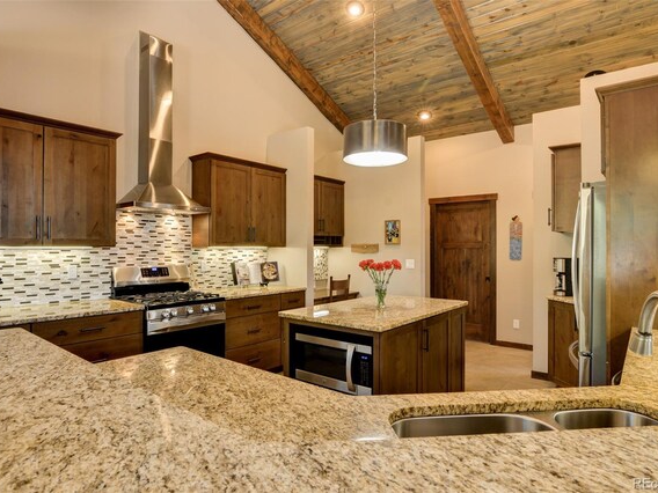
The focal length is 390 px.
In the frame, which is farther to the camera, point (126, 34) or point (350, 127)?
point (126, 34)

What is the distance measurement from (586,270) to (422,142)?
9.46 ft

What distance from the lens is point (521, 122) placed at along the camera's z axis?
550 cm

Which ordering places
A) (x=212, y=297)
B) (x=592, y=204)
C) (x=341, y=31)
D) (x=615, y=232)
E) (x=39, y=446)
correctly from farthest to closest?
(x=341, y=31)
(x=212, y=297)
(x=592, y=204)
(x=615, y=232)
(x=39, y=446)

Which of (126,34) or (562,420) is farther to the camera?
(126,34)

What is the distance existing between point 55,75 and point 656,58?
19.5 feet

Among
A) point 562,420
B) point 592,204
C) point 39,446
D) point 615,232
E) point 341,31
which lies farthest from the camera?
point 341,31

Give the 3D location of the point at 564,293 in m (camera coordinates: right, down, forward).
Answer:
(2.39, 0.47, 3.88)

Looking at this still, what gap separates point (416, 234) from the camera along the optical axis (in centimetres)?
503

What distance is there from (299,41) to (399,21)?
1.38 m

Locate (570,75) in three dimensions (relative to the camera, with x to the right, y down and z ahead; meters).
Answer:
(2.85, -2.01, 4.52)

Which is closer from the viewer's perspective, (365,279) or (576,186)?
(576,186)

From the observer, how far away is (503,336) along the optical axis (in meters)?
5.70

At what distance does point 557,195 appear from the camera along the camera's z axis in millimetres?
3969

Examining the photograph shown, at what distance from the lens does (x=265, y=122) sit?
208 inches

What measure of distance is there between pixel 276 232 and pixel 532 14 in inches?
143

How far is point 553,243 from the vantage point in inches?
162

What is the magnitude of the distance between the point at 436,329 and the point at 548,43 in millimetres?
3478

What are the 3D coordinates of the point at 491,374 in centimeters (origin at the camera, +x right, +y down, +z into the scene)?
(186, 146, 441)

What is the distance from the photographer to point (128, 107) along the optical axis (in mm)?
3913

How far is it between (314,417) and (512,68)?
4972 millimetres

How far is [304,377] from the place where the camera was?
274 centimetres

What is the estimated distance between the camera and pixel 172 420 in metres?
0.73
